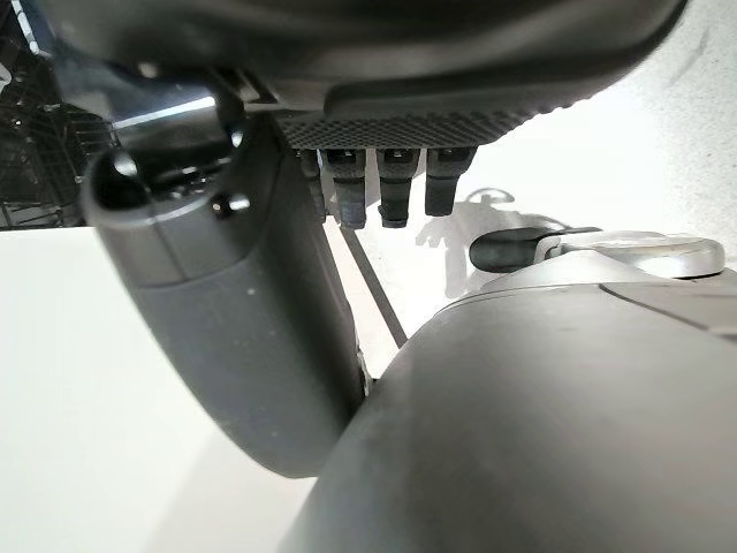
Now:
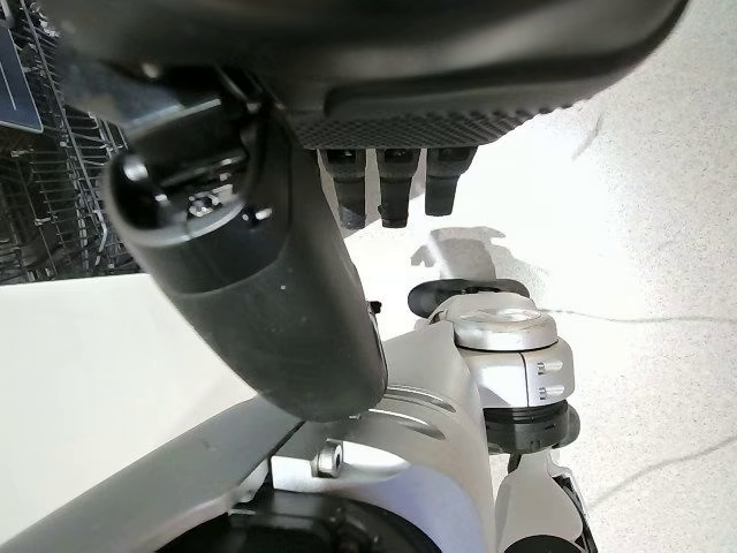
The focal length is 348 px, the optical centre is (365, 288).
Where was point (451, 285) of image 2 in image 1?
[523, 233]
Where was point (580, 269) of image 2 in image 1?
[674, 211]
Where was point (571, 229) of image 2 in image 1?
[666, 165]
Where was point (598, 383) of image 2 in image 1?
hidden
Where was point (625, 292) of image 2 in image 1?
[724, 236]
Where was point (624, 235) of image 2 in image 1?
[727, 171]
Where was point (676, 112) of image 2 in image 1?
out of view
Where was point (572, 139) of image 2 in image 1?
[673, 59]
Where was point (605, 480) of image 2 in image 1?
hidden
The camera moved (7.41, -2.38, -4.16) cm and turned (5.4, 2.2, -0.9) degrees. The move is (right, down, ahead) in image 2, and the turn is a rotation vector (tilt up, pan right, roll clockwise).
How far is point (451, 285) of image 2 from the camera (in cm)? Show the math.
Same point in image 1: (523, 233)
Lens distortion: small
Without the rotation = (523, 233) rotated by (-5.4, -2.2, 0.9) degrees = (506, 269)
Shift in x = 506 − 451 = 55 px
Pixels from centre = 506 − 365 = 141 px
Depth = (focal length × move right − pixels from centre × move ahead) ÷ shift = (348 × 7.41 − 141 × (-4.16)) ÷ 55 = (2578.68 − (-586.56)) ÷ 55 = 3165.24 ÷ 55 = 57.5 cm
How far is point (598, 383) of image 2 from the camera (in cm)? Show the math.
Same point in image 1: hidden, so can't triangulate
Depth ≈ 56.2 cm
